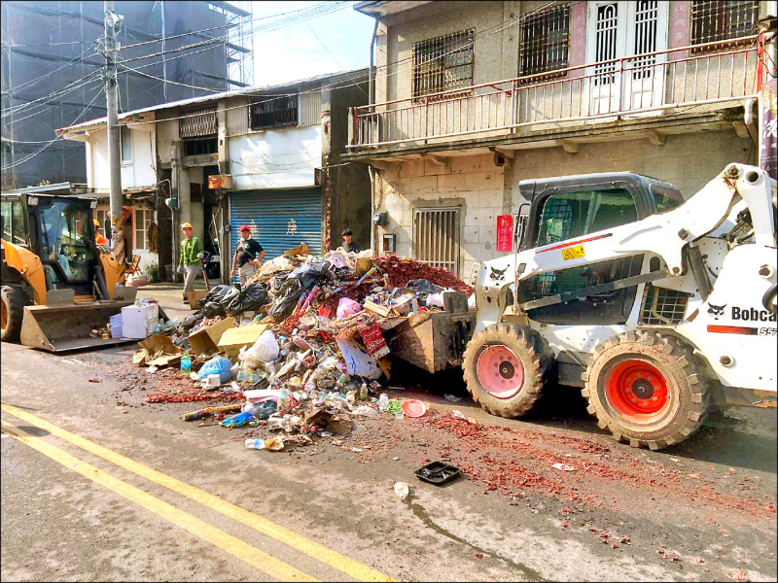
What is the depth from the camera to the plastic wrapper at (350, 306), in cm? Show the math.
Edge pixels: (336, 309), (361, 309)
Actual span across the view ~ 32.0 cm
Span in the image = 361 - 336 = 25 px
Focal length ~ 560 px
Distance = focal length * actual span / span in the image = 560 * 32.0 / 25 = 716.8 cm
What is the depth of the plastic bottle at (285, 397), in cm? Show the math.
Edge pixels: (284, 387), (285, 411)
Actual span across the view ~ 23.2 cm
Span in the image = sqrt((285 - 284)**2 + (411 - 387)**2) = 24 px
Distance = focal length * actual span / span in the image = 560 * 23.2 / 24 = 541.3 cm
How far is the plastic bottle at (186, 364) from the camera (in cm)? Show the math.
Edge pixels: (187, 351), (186, 374)
Actual span across the view ~ 28.9 cm
Span in the image = sqrt((187 - 186)**2 + (374 - 351)**2) = 23 px
Distance = focal length * actual span / span in the image = 560 * 28.9 / 23 = 703.7 cm
